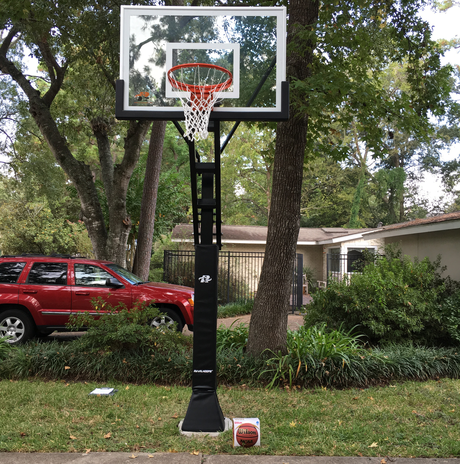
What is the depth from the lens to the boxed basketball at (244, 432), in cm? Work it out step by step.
Edge pixels: (246, 417), (246, 447)
Actual size across the line of sight ≈ 29.5 cm
Size in the image = 447 - 417 = 30 px
Focal length ≈ 400 px
Distance from the camera = focal length · actual size / size in the image = 400 · 29.5 / 30 = 393.3 cm
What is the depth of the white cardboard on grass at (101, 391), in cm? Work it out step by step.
Edge pixels: (90, 392), (114, 392)
Actual size across the line of sight ≈ 32.7 cm
Size in the image = 114 - 90 = 24 px
Distance from the camera = focal length · actual size / size in the image = 400 · 32.7 / 24 = 545.0 cm
